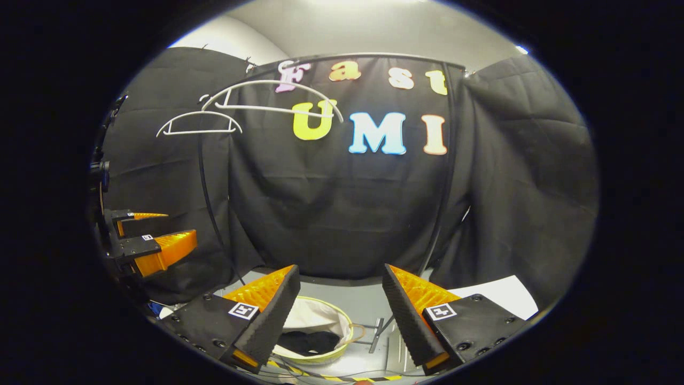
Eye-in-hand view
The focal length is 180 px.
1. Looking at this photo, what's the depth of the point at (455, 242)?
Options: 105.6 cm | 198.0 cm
105.6 cm
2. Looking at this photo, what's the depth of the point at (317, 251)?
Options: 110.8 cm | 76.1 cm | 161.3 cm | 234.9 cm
110.8 cm
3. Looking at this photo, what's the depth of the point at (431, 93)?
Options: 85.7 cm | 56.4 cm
85.7 cm
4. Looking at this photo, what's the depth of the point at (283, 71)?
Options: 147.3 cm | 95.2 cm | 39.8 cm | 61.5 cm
95.2 cm
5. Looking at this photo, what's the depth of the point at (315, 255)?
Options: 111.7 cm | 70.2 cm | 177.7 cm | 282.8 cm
111.7 cm
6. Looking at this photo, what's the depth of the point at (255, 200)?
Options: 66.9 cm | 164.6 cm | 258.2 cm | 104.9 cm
104.9 cm
